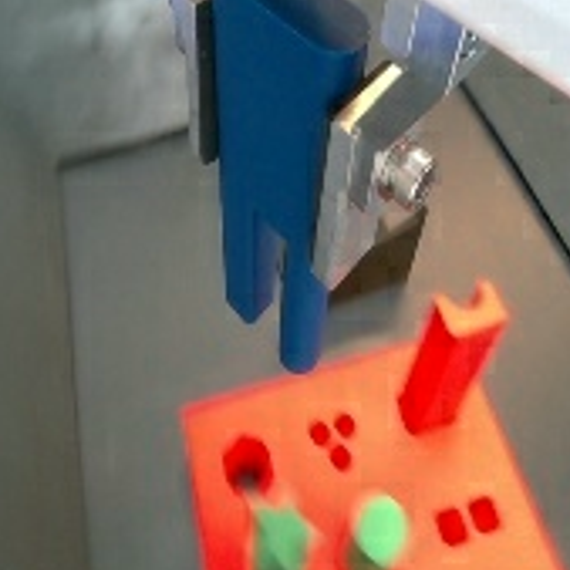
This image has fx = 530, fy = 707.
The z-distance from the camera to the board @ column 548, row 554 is 37 cm.
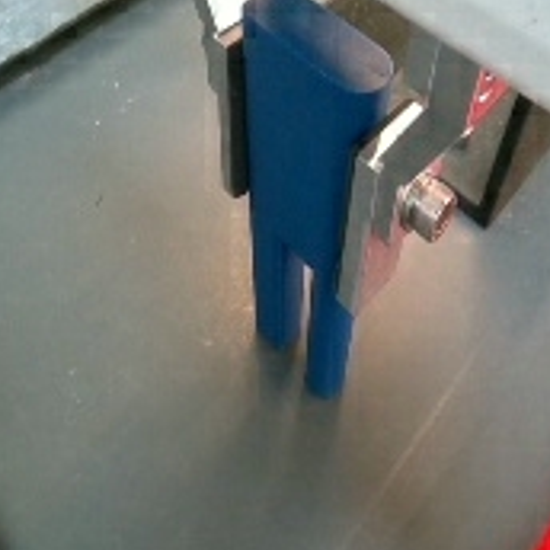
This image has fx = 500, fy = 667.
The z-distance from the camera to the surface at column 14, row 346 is 20 cm.
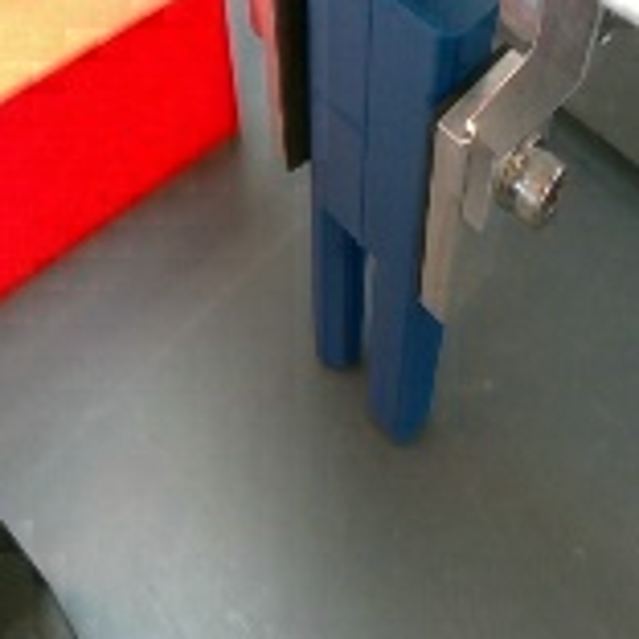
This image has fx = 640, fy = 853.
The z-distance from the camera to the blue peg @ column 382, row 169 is 13 cm.
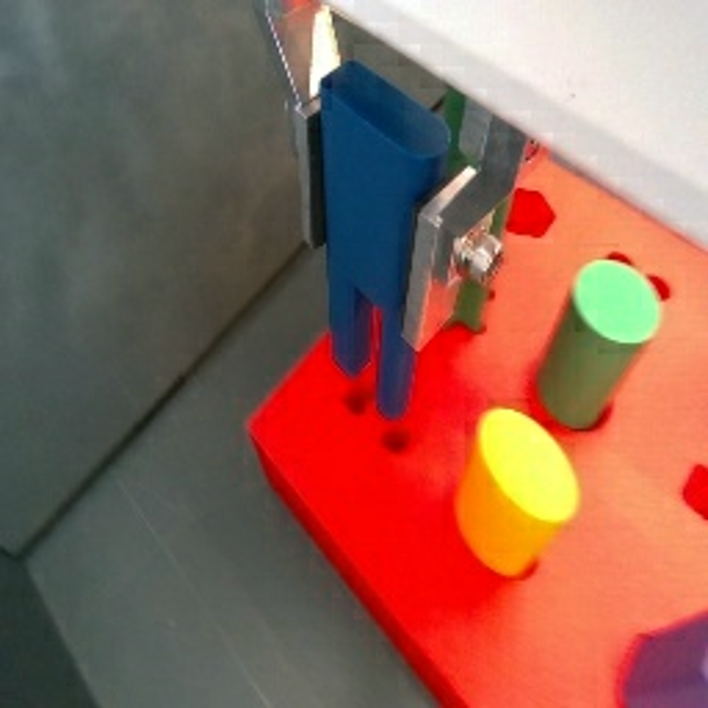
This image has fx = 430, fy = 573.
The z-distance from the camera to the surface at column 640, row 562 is 17 cm.
